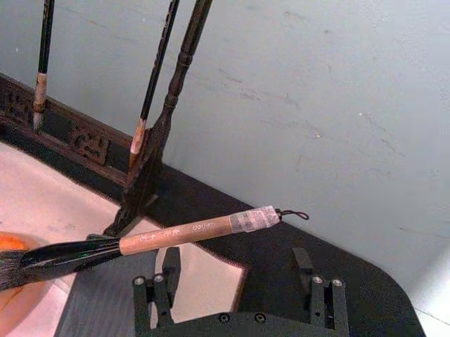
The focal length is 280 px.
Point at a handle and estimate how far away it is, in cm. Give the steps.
Pixel: (261, 217)
Edges: (119, 249), (277, 214)
Size in the image = √((277 − 119)² + (249 − 214)²) = 162 px
True size ≈ 11.4 cm
Distance from the camera = focal length × true size / size in the image = 280 × 11.4 / 162 = 19.7 cm
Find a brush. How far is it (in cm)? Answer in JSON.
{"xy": [52, 261], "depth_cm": 19.9}
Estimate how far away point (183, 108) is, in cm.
45.2
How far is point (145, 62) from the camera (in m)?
0.444
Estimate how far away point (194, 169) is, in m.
0.484
